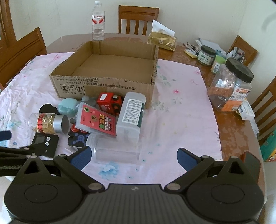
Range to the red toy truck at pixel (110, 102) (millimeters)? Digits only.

260

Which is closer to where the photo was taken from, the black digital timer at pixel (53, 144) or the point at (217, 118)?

black digital timer at pixel (53, 144)

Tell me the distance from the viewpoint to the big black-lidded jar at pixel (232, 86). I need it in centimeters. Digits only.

27.5

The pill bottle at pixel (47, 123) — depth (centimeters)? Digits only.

22.2

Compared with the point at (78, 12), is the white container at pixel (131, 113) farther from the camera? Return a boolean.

False

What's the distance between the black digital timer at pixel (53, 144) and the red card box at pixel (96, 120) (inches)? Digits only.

4.3

